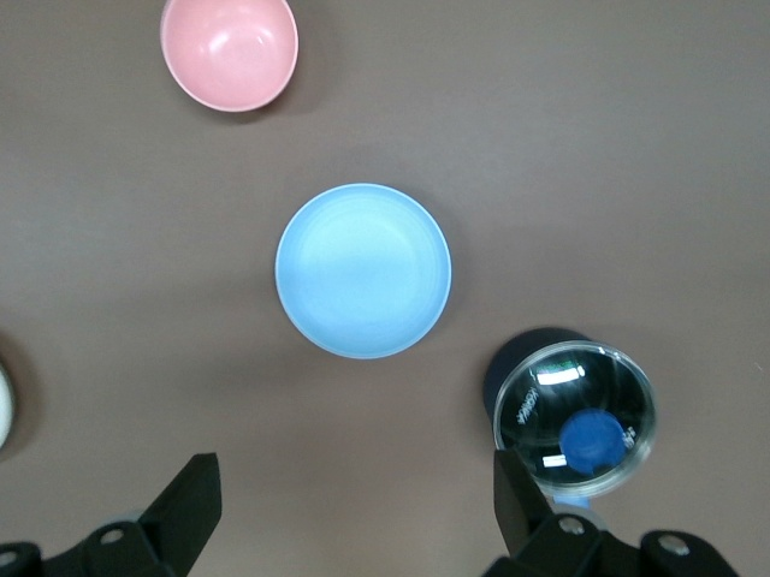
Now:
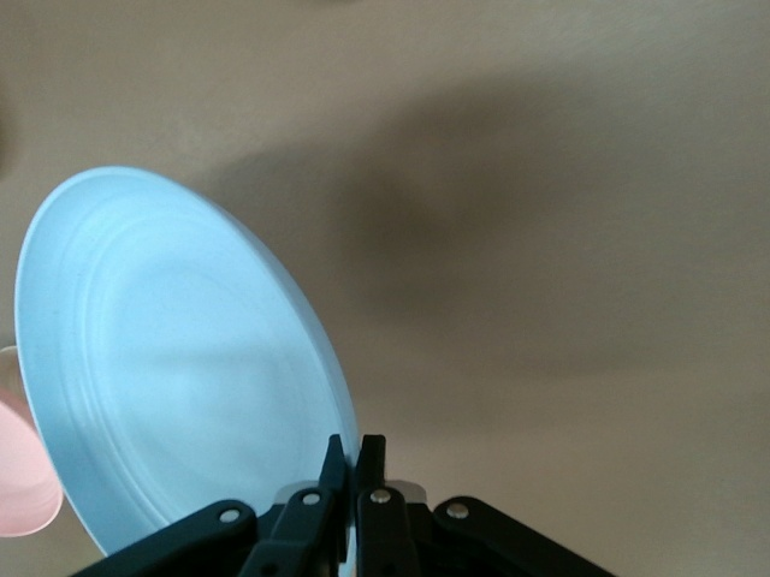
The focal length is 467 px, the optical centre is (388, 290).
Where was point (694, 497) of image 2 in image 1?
[412, 421]
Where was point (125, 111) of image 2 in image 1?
[73, 157]
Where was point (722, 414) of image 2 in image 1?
[420, 362]
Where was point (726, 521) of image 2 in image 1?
[429, 435]
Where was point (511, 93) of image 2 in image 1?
[312, 180]
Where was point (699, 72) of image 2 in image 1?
[393, 182]
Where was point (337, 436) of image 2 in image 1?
on the gripper
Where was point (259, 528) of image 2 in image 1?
on the gripper
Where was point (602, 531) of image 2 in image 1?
[364, 456]
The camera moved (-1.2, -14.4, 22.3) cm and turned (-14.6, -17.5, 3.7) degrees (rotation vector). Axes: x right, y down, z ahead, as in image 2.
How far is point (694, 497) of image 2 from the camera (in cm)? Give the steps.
Same point in image 1: (412, 421)
Lens distortion: small
With the camera's turn undone = (412, 421) rotated by (14.6, 17.5, -3.7) degrees = (564, 296)
Parallax in y = 296 − 497 = -201 px
Pixels from centre = 296 − 290 = 6 px
Depth = (focal length × move down − pixels from centre × move ahead) ÷ parallax = (467 × (-14.4) − 6 × 22.3) ÷ (-201) = (-6724.8 − 133.8) ÷ (-201) = -6858.6 ÷ (-201) = 34.1 cm
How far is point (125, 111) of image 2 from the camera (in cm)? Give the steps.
Same point in image 1: (73, 157)
Lens distortion: small
With the camera's turn undone = (73, 157) rotated by (14.6, 17.5, -3.7) degrees = (220, 63)
Parallax in x = 220 − 125 = 95 px
Pixels from centre = 220 − 388 = -168 px
Depth = (focal length × move right − pixels from centre × move ahead) ÷ parallax = (467 × (-1.2) − (-168) × 22.3) ÷ 95 = (-560.4 − (-3746.4)) ÷ 95 = 3186 ÷ 95 = 33.5 cm
